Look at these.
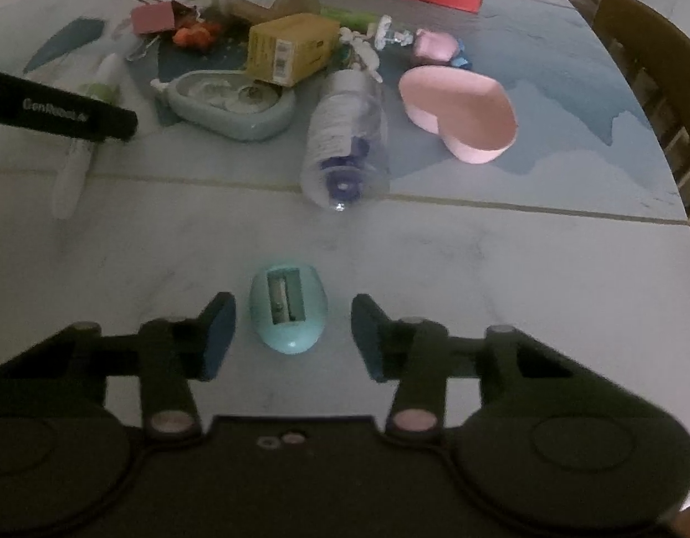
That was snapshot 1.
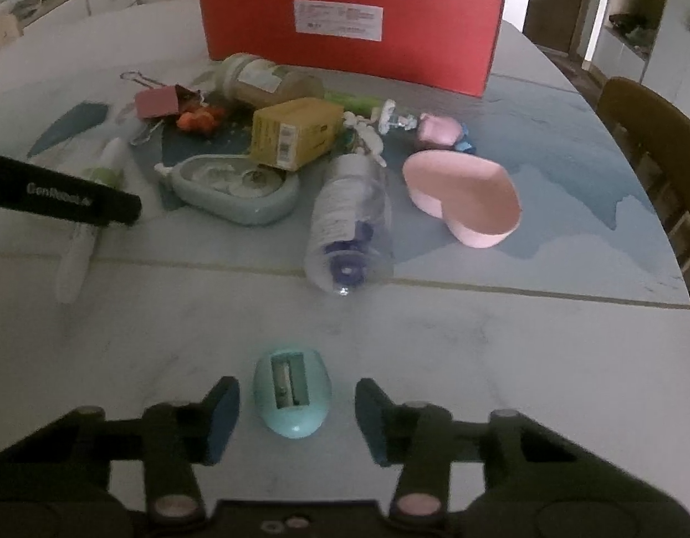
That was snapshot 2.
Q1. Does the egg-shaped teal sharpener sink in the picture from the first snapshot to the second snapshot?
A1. yes

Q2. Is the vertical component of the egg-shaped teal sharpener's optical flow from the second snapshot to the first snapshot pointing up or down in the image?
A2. up

